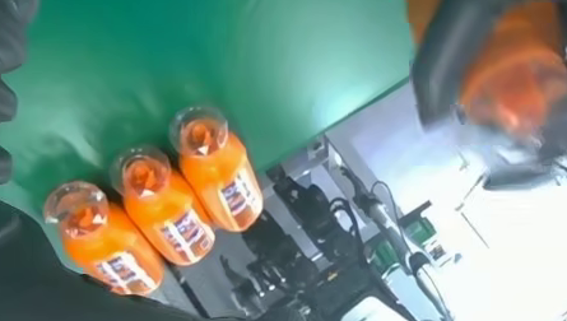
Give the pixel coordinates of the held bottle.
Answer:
[514, 79]

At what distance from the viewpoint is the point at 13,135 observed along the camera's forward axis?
514 millimetres

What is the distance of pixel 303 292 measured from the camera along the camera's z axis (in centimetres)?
172.4

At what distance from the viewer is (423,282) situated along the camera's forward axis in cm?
167.0

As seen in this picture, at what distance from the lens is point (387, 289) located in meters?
1.690
